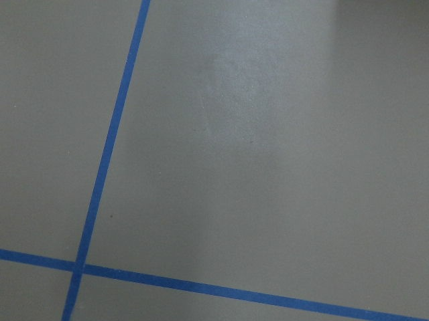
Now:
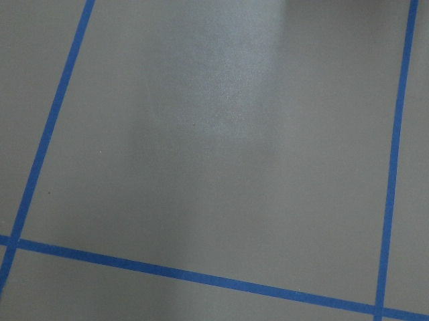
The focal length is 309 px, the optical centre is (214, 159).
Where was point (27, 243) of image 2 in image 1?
[91, 268]
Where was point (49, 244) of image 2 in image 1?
[114, 268]
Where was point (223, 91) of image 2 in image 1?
[278, 106]
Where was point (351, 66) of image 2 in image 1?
[408, 74]
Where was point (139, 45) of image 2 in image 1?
[192, 63]
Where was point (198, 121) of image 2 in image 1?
[255, 138]
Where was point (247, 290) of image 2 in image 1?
[315, 311]
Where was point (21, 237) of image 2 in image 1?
[86, 263]
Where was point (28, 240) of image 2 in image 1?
[92, 265]
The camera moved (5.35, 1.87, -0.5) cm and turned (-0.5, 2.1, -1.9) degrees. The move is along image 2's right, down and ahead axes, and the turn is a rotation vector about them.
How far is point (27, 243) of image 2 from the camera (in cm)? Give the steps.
Same point in image 1: (91, 268)
Lens distortion: small
With the camera's turn undone = (91, 268) rotated by (0.5, -2.1, 1.9) degrees = (75, 262)
Shift in x = 75 - 27 = 48 px
Pixels from centre = 75 - 214 = -139 px
Depth = (focal length * move right - pixels from centre * move ahead) / shift = (309 * 5.35 - (-139) * (-0.5)) / 48 = (1653.15 - 69.5) / 48 = 1583.65 / 48 = 33.0 cm
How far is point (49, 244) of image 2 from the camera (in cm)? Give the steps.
Same point in image 1: (114, 268)
Lens distortion: small
With the camera's turn undone = (114, 268) rotated by (0.5, -2.1, 1.9) degrees = (98, 263)
Shift in x = 98 - 49 = 49 px
Pixels from centre = 98 - 214 = -116 px
Depth = (focal length * move right - pixels from centre * move ahead) / shift = (309 * 5.35 - (-116) * (-0.5)) / 49 = (1653.15 - 58) / 49 = 1595.15 / 49 = 32.6 cm
